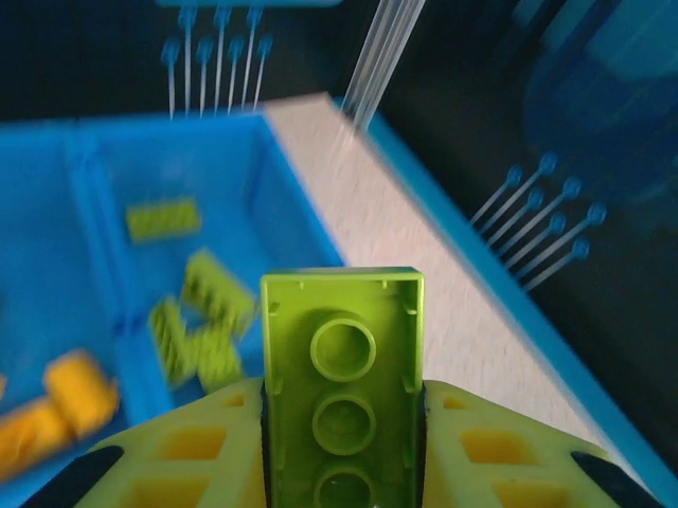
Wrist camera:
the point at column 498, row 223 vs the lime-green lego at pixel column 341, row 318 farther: The point at column 498, row 223
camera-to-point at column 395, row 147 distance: 62 cm
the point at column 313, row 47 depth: 53 cm
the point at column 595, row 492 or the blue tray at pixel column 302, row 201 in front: The point at column 595, row 492
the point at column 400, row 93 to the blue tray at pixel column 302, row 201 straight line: 33 cm
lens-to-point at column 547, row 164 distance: 45 cm
